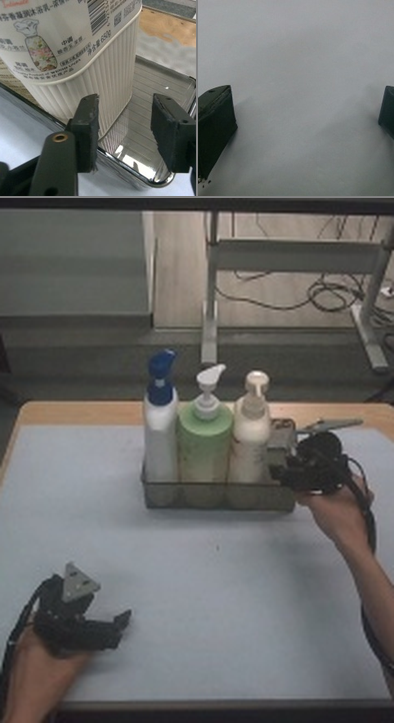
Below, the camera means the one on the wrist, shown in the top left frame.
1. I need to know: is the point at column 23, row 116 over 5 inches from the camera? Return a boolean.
True
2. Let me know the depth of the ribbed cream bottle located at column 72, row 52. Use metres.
The ribbed cream bottle located at column 72, row 52 sits about 0.086 metres away.
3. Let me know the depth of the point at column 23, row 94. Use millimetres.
Looks like 148 millimetres.
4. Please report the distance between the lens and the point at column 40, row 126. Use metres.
Estimated at 0.211 metres.
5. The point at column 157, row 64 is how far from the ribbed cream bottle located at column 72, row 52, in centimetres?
It's about 17.7 centimetres.
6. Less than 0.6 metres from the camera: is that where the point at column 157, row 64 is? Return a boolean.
True
